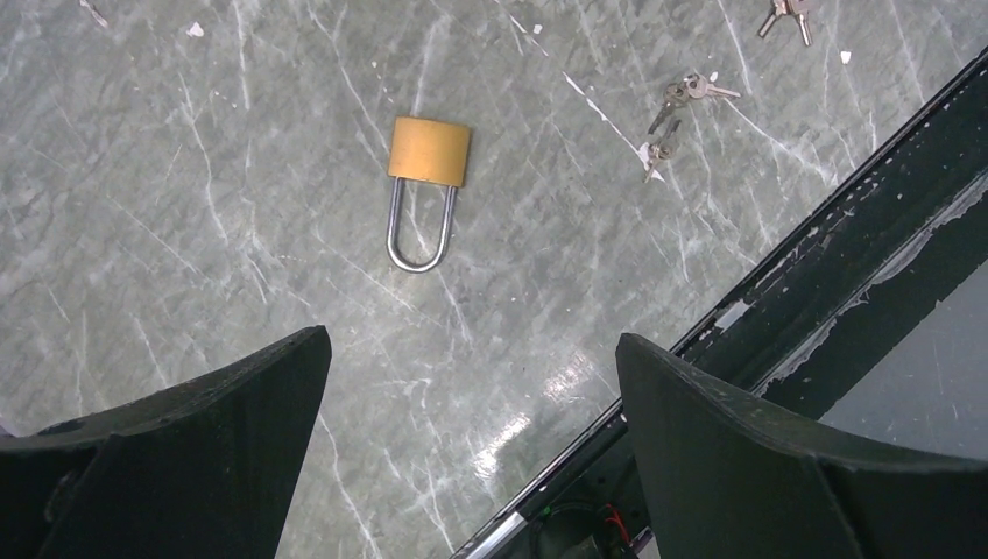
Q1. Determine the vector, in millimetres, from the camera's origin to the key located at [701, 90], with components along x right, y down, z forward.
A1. [163, -150, 389]

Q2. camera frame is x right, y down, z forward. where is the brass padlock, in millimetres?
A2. [-46, -101, 371]

